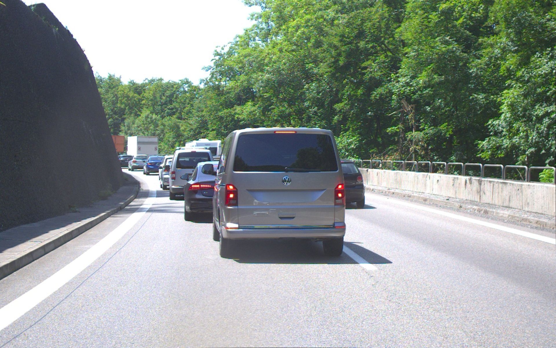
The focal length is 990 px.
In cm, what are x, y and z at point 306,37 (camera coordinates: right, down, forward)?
(223, -963, 7262)

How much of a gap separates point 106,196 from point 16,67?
9.97 m

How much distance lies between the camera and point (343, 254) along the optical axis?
1445 cm

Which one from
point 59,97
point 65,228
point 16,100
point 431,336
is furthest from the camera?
point 59,97

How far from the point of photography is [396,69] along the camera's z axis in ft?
185

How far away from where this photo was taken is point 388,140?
65457 millimetres

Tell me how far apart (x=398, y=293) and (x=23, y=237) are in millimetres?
7679

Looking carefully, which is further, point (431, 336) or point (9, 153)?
point (9, 153)

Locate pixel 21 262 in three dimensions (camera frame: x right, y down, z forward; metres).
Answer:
(-3.38, 1.21, 13.16)

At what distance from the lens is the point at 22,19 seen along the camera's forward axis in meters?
24.6

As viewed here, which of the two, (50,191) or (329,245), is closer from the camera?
(329,245)

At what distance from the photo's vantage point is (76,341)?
8.08 meters

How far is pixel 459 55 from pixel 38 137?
92.4ft

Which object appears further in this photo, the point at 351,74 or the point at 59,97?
the point at 351,74

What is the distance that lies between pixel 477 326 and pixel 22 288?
541 cm

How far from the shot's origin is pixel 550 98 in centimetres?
3738

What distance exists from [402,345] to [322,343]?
0.66m

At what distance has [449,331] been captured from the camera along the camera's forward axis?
874 cm

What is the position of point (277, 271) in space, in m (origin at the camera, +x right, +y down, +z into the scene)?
(0.02, 1.35, 13.35)

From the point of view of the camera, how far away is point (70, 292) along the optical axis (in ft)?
36.3

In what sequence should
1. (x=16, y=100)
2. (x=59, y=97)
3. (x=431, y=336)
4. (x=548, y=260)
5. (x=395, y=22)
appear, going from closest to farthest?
(x=431, y=336), (x=548, y=260), (x=16, y=100), (x=59, y=97), (x=395, y=22)

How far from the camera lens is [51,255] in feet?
50.0

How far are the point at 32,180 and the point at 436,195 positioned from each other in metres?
16.0
